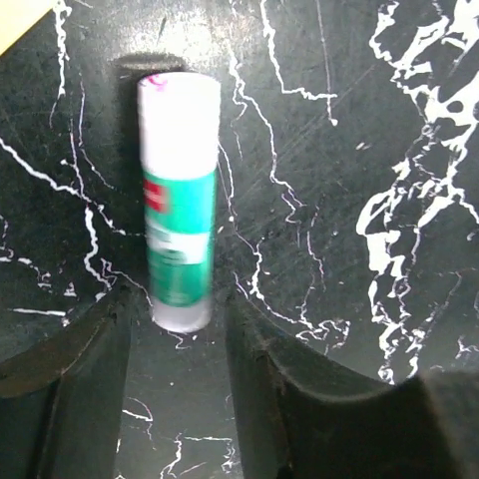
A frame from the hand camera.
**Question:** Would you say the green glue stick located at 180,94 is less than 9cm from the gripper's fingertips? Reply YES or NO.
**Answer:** YES

